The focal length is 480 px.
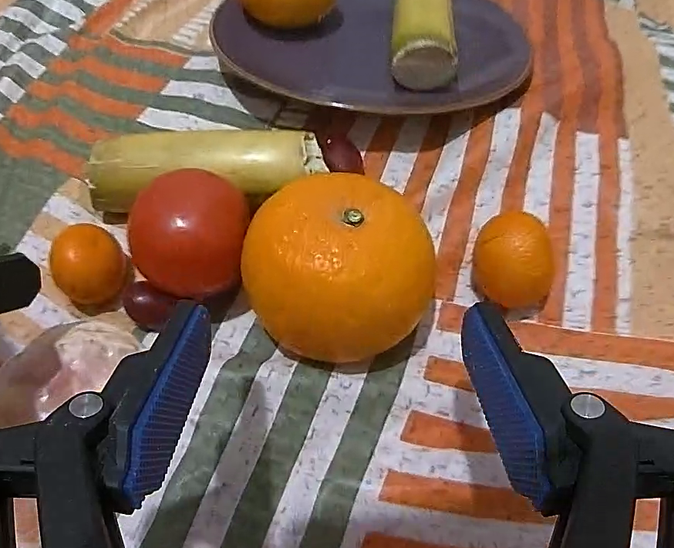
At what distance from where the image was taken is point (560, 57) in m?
0.248

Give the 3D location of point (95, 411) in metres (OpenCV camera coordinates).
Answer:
(-0.043, 0.026, 0.076)

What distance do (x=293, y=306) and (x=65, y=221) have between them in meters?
0.137

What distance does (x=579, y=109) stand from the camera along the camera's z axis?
0.223 metres

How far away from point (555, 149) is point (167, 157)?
0.610 feet

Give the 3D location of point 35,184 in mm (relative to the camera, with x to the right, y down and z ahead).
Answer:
(-162, -42, 216)

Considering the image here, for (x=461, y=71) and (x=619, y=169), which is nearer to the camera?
(x=619, y=169)

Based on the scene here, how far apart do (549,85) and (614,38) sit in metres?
0.107

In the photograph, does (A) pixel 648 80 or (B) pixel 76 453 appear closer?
(B) pixel 76 453

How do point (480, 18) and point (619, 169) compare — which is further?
point (480, 18)

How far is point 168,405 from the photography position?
89 millimetres

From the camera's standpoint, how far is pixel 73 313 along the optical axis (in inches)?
7.20

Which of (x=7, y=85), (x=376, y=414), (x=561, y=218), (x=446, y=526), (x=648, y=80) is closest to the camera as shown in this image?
(x=446, y=526)

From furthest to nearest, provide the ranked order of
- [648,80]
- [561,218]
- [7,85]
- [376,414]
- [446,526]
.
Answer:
[7,85] → [648,80] → [561,218] → [376,414] → [446,526]

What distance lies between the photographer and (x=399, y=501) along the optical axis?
14.4cm

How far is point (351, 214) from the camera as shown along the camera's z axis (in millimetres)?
149

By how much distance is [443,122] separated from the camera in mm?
232

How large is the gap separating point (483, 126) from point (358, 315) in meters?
0.128

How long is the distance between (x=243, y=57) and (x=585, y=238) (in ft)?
0.646

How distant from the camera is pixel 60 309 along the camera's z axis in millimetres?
183

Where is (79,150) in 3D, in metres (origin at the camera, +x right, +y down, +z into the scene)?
(-0.143, -0.063, 0.230)

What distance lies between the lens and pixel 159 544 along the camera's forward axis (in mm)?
134

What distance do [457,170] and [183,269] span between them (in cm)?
12.5
